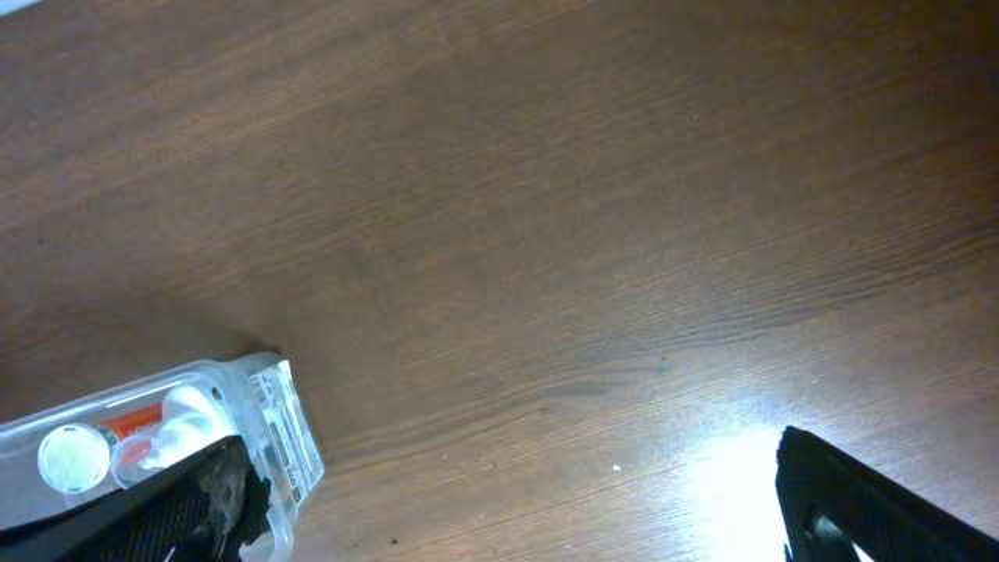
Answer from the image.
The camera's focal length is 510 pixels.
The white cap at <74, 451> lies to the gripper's left.
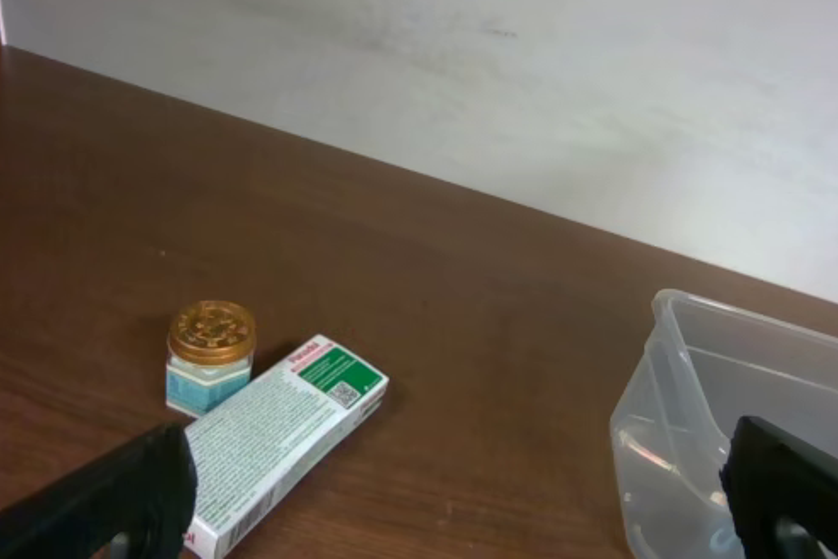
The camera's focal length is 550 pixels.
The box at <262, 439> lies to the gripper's left.
